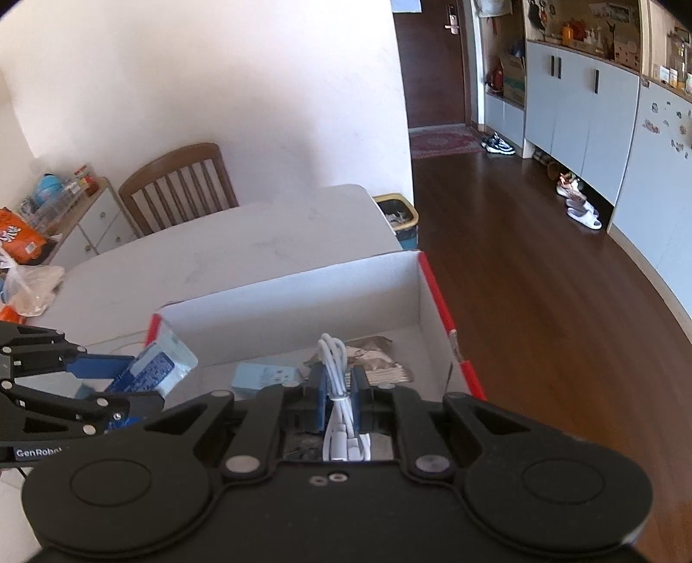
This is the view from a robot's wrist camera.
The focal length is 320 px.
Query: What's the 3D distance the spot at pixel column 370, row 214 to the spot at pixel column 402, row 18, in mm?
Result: 2520 mm
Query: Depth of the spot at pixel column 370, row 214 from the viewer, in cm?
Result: 50.9 cm
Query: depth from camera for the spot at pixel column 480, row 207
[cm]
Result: 162.3 cm
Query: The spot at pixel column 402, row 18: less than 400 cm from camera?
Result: yep
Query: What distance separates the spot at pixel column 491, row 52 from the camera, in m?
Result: 1.811 m
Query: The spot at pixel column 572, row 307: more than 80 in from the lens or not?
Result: nope
